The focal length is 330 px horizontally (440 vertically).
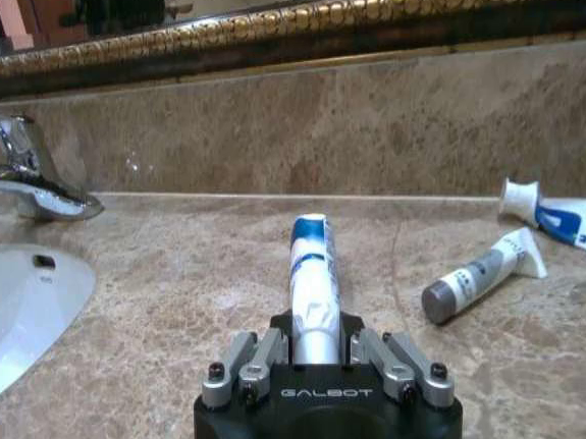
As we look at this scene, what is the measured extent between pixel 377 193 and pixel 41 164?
467 millimetres

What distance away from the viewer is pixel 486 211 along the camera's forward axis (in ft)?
1.171

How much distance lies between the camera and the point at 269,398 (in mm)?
125

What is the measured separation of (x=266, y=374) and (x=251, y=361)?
0.016 metres

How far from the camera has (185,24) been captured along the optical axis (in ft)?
1.389

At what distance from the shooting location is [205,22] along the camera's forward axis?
41.5cm

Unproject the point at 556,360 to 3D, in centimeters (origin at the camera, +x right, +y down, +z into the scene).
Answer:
(16.3, 6.5, 20.1)

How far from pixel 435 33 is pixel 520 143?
0.128m

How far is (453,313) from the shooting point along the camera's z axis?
233 millimetres

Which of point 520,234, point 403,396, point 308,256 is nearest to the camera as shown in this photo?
point 403,396

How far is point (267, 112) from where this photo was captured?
433mm

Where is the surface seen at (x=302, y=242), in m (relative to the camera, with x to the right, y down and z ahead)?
(0.007, 0.013, 0.247)

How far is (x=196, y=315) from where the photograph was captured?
280mm

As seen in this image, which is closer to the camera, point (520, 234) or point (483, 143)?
point (520, 234)

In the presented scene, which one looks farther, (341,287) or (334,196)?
(334,196)

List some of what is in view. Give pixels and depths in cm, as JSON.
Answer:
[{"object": "white-and-blue tube", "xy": [570, 218], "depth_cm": 30.5}, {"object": "small grey-and-white tube", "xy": [481, 275], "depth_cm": 23.9}]

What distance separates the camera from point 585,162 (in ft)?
1.112

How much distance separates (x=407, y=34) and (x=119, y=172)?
454 millimetres
